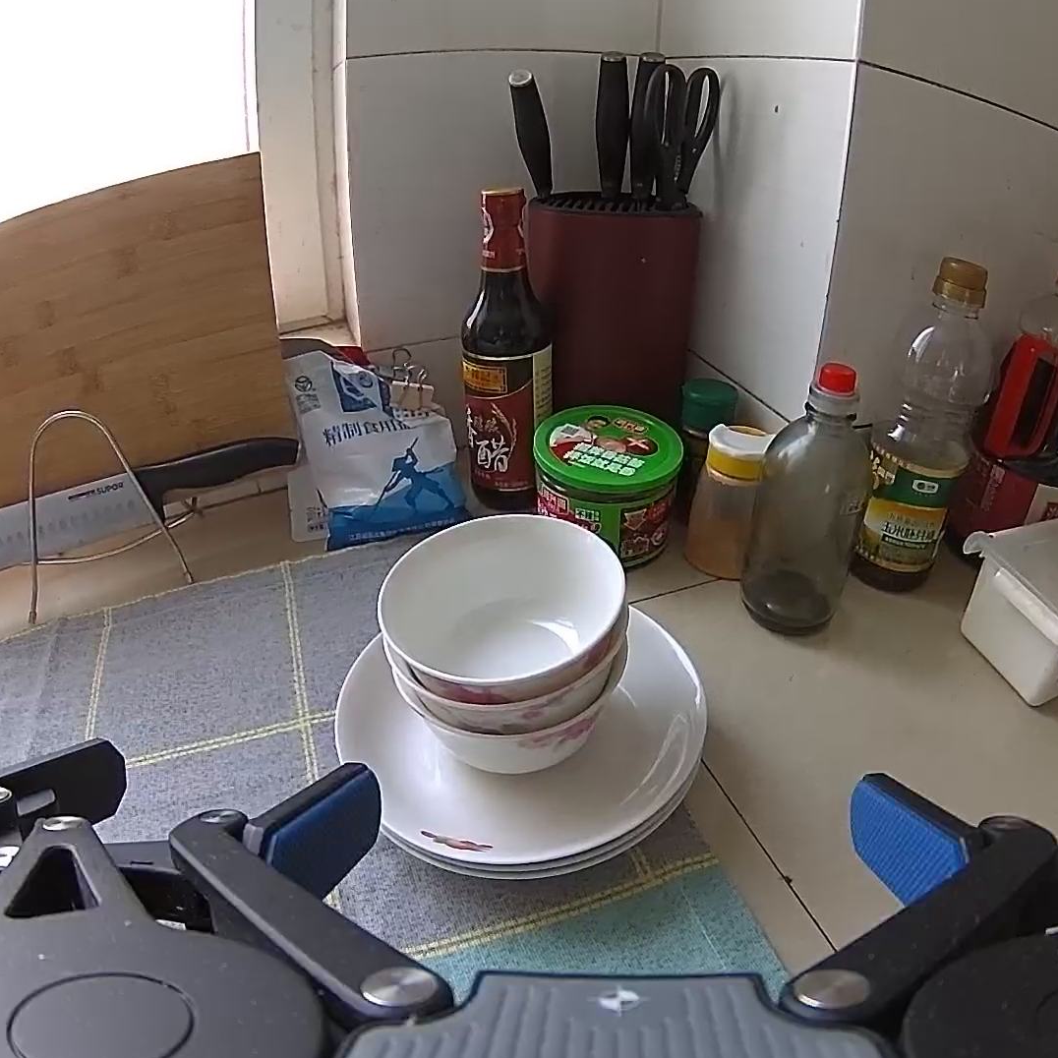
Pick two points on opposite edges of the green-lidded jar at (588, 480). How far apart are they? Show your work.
Actual size ≈ 9.3 cm
Endpoints: (536, 470), (673, 496)
Apparent size = √((673 − 536)² + (496 − 470)²) = 139 px
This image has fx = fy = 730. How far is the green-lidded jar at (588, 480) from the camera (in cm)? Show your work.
Depth = focal length × actual size ÷ apparent size = 730 × 9.3 ÷ 139 = 48.8 cm
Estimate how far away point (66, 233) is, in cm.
36.5
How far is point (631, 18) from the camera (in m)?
0.458
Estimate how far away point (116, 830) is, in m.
0.315
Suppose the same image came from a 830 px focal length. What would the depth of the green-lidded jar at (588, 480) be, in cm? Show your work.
Depth = focal length × actual size ÷ apparent size = 830 × 9.3 ÷ 139 = 55.5 cm
